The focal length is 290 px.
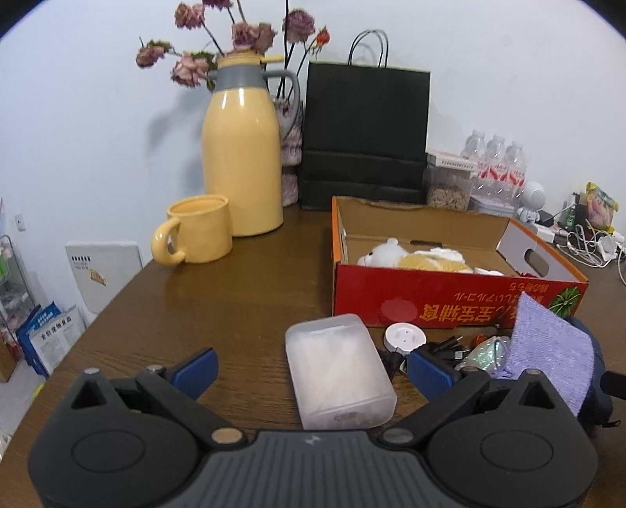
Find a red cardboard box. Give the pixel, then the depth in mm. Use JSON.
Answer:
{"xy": [430, 301], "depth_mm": 264}

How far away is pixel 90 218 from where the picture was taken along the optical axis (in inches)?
31.07

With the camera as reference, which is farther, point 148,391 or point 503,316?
point 503,316

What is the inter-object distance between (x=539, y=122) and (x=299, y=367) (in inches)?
34.48

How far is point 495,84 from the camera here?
1.655 ft

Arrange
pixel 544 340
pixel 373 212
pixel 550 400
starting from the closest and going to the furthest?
pixel 550 400 < pixel 544 340 < pixel 373 212

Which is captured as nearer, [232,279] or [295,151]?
[232,279]

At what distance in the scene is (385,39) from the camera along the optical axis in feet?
1.616

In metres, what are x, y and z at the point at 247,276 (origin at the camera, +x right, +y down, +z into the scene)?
(-0.086, -0.007, 0.372)

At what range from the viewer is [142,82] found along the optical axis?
22.15 inches

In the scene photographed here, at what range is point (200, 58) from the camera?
1.260 feet

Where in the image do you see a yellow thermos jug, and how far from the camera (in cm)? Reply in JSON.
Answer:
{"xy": [242, 156], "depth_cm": 41.7}

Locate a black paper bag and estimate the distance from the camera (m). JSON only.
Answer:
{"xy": [364, 136], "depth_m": 0.536}

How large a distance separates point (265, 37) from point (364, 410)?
1.856ft

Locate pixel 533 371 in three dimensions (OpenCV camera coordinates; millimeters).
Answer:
(81, 33, 81)

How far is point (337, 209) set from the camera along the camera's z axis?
1.319ft

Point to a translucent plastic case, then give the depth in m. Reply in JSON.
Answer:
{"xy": [336, 375], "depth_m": 0.184}

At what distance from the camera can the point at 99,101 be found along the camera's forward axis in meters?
0.579

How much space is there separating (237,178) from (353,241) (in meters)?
0.214

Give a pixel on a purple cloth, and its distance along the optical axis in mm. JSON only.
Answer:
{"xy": [547, 347], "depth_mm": 171}

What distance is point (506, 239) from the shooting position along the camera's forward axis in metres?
0.441

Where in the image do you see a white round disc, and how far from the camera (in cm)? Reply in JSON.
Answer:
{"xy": [405, 338], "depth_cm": 26.0}

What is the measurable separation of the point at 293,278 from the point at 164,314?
0.166 metres
